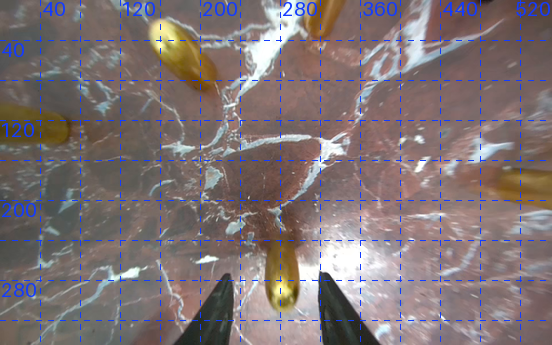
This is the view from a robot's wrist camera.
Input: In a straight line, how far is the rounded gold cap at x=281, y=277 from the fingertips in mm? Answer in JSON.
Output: {"result_mm": 6}
